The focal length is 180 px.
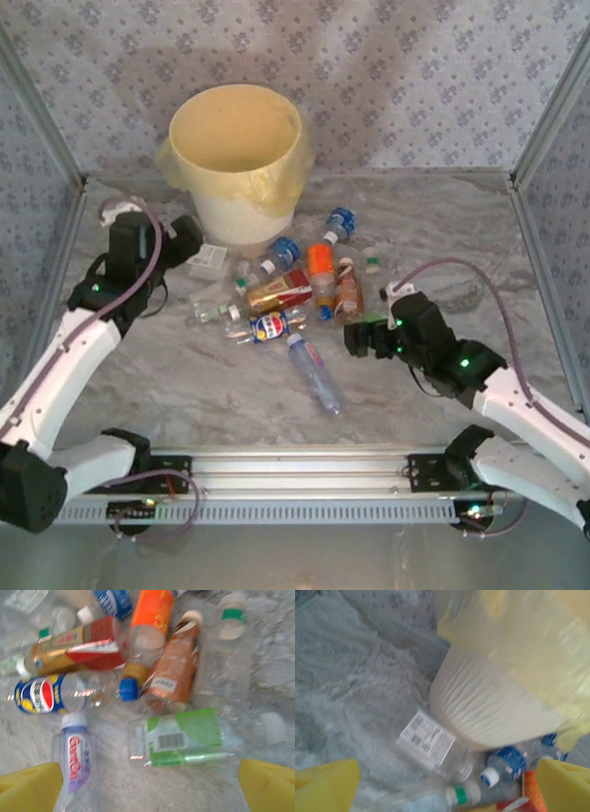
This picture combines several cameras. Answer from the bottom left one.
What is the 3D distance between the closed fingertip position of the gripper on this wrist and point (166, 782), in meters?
0.143

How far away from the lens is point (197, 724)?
0.181 meters

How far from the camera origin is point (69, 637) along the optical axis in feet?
0.852

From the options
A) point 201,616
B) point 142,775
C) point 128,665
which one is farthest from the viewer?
point 201,616

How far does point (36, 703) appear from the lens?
0.246 m

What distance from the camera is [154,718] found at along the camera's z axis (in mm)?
198

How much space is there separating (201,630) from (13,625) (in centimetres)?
42.0

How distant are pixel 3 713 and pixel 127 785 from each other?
0.866 feet

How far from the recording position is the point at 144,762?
18.6 cm

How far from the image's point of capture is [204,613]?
30.2cm

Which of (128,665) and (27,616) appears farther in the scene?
(27,616)

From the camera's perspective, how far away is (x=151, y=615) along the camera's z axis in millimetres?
250

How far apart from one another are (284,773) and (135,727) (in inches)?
5.70

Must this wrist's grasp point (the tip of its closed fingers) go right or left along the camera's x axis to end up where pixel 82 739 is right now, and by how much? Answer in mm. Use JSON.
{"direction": "left", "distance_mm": 81}

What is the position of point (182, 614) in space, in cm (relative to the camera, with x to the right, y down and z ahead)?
(6.0, -15.1, 31.2)

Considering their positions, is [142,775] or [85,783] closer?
[85,783]

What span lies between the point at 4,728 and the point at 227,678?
36.0 cm

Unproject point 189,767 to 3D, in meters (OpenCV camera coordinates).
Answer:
(0.050, 0.082, 0.220)

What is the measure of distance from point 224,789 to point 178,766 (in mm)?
56

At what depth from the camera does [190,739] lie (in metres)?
0.177

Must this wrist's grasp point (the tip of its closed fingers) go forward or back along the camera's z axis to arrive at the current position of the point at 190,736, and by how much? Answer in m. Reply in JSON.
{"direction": "forward", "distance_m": 0.084}

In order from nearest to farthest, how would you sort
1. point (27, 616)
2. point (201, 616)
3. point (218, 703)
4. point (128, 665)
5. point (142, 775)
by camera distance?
point (218, 703) → point (142, 775) → point (128, 665) → point (201, 616) → point (27, 616)

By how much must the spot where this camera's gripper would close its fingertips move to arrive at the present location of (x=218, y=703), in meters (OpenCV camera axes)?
(0.075, -0.033, 0.100)

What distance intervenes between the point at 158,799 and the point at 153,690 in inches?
5.14

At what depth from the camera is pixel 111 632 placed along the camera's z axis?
9.64 inches

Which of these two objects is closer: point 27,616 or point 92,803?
point 92,803

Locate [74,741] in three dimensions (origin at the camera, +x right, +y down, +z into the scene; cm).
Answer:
(-8.8, 4.8, 21.4)
